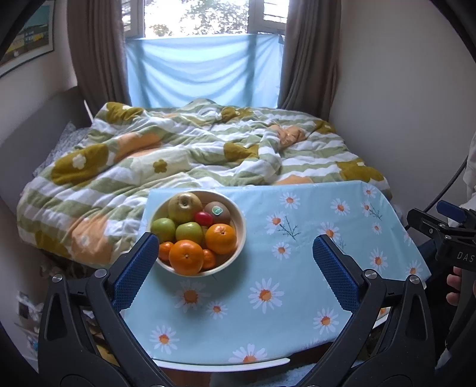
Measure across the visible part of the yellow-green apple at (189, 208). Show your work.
Real span ≈ 7.1 cm
Edges: (167, 208), (202, 208)
Span in pixels = 202 − 167 = 35 px
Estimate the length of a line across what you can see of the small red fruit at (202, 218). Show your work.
Real span ≈ 3.8 cm
Edges: (194, 215), (213, 222)
Span in pixels = √((213 − 194)² + (222 − 215)²) = 20 px
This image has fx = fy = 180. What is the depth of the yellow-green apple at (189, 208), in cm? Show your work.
Distance = focal length × real span / span in pixels = 180 × 7.1 / 35 = 36.5 cm
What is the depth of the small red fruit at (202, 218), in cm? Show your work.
Distance = focal length × real span / span in pixels = 180 × 3.8 / 20 = 34.2 cm
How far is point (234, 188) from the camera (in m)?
0.47
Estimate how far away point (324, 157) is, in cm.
89.4
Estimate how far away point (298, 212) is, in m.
0.42
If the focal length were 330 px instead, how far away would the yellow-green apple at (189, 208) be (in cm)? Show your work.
Distance = focal length × real span / span in pixels = 330 × 7.1 / 35 = 66.9 cm
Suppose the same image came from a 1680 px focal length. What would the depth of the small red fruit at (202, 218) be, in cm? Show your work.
Distance = focal length × real span / span in pixels = 1680 × 3.8 / 20 = 319.2 cm
